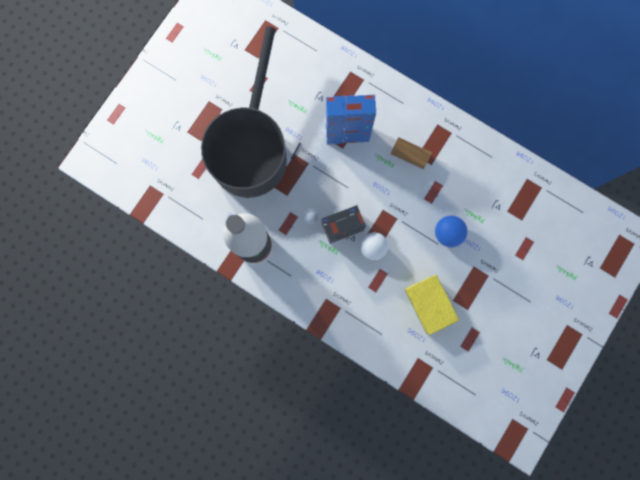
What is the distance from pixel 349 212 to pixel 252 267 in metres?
0.237

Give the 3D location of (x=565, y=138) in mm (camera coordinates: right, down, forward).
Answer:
(744, -308, 1775)

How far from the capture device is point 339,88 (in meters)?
1.289

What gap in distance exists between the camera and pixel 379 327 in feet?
3.992

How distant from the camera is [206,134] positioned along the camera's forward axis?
118.6 centimetres

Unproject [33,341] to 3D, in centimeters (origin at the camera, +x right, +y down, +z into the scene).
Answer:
(-93.3, 33.1, 190.7)

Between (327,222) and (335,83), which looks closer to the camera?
(327,222)

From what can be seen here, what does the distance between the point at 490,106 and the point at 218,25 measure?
37.47 inches

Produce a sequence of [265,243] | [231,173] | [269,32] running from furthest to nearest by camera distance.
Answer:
[231,173] → [269,32] → [265,243]

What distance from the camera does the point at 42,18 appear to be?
2.063 meters

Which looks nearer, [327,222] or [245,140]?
[327,222]

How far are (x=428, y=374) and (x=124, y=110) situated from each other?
86.3 cm

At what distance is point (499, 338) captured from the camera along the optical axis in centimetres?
121.3

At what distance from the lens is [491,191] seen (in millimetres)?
1256

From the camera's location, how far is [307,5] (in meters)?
1.974

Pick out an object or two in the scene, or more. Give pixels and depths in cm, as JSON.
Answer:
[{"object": "ball", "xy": [374, 246], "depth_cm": 118.3}]

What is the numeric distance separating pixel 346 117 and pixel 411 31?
772 mm

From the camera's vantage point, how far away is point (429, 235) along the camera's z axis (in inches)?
48.94
